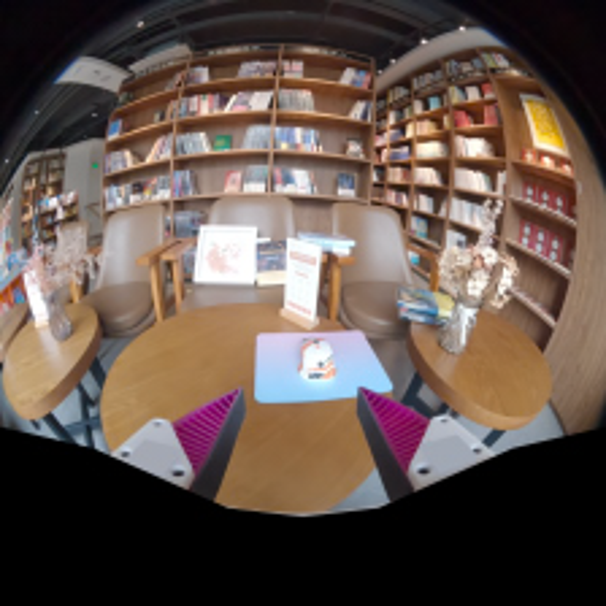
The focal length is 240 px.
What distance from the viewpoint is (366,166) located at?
6.063 ft

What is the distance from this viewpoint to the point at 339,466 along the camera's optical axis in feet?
0.898

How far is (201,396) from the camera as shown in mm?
369

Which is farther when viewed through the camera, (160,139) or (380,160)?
(380,160)

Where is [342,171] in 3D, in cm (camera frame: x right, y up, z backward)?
(37.3, 124.2, -199.8)

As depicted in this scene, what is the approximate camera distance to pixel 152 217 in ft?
3.292

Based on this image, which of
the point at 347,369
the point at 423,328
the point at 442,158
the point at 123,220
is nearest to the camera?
the point at 347,369

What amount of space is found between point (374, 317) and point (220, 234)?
778 mm

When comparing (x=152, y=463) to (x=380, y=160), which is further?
(x=380, y=160)

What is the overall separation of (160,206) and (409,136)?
3.156m

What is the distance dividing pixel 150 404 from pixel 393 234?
130.7cm

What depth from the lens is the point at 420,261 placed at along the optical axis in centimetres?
287.9

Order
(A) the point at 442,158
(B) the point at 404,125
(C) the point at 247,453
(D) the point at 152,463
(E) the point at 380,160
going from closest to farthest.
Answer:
(D) the point at 152,463, (C) the point at 247,453, (A) the point at 442,158, (B) the point at 404,125, (E) the point at 380,160

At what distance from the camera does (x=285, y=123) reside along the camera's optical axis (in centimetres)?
167.6

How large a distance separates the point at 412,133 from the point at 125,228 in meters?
3.357

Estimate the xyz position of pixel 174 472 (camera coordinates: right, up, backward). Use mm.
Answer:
(-48, -63, -60)

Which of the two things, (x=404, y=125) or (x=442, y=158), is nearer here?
(x=442, y=158)

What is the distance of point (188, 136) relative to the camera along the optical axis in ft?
4.648

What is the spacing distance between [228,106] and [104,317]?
1772 mm

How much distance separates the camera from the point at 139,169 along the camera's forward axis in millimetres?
1541

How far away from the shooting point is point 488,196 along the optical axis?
1.449 m

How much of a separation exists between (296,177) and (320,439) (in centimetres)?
189.6

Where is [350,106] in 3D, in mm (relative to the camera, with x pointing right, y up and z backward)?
(462, 1908, -1675)
